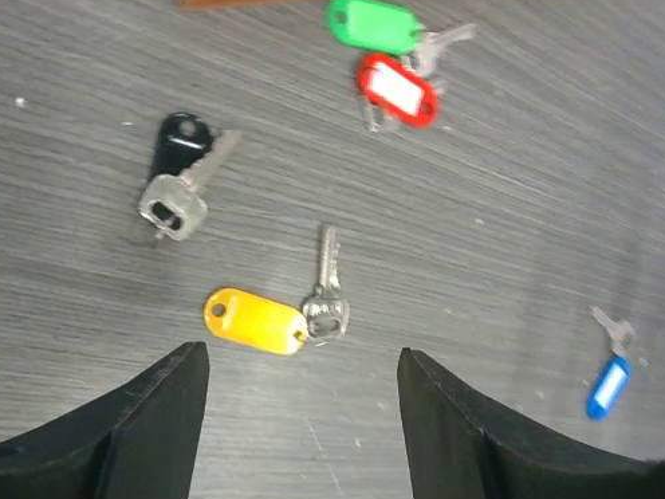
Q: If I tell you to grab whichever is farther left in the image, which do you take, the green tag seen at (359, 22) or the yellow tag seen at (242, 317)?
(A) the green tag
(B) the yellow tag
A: (B)
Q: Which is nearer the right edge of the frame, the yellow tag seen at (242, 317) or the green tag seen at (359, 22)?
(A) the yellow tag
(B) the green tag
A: (B)
